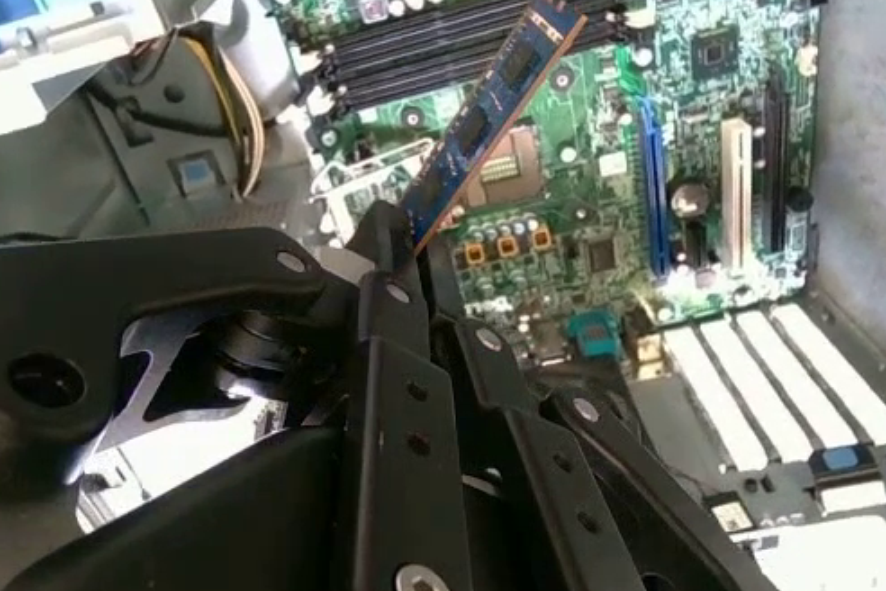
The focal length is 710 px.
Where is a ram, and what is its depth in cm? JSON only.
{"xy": [490, 128], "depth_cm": 14.3}
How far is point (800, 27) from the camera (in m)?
0.33
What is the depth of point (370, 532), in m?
0.07
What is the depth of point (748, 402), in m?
0.36
